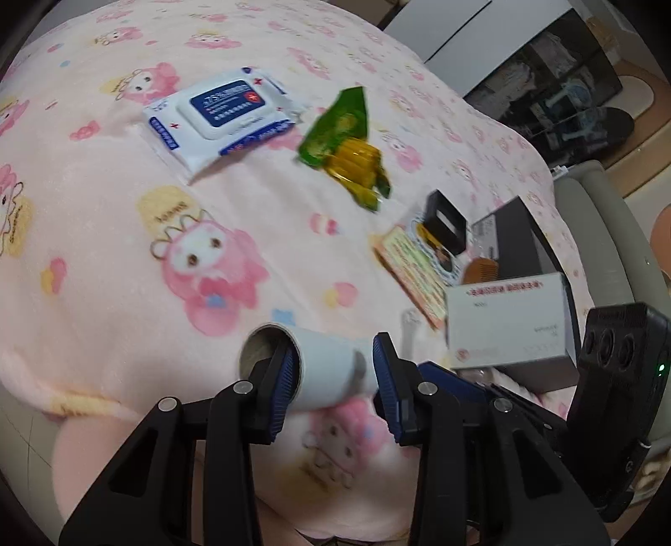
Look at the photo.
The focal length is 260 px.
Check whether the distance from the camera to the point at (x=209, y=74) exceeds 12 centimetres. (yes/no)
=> yes
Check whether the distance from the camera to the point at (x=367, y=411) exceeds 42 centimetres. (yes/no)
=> no
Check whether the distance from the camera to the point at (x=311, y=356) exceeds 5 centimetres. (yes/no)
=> yes
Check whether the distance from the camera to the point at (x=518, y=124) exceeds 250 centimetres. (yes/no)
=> no
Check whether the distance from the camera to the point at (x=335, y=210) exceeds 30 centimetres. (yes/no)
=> no
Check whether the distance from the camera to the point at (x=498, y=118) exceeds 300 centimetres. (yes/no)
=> no
